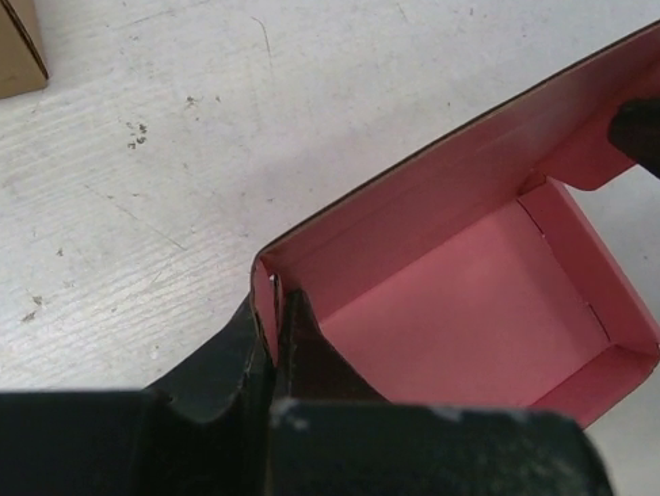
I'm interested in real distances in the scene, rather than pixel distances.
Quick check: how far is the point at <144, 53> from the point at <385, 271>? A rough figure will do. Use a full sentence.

The Euclidean distance from the point at <144, 53> to the point at <385, 271> measures 14 centimeters.

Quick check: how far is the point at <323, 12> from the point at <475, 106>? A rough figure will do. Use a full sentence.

The Euclidean distance from the point at <323, 12> to the point at <475, 106> measures 8 centimeters.

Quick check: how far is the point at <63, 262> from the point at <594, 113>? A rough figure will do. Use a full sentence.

The Euclidean distance from the point at <63, 262> to the point at <594, 113> measures 19 centimeters.

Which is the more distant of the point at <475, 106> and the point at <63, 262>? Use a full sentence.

Out of the point at <475, 106> and the point at <63, 262>, the one further from the camera is the point at <475, 106>.

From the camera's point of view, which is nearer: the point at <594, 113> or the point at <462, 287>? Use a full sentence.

Between the point at <594, 113> and the point at <462, 287>, the lens is nearest to the point at <594, 113>.

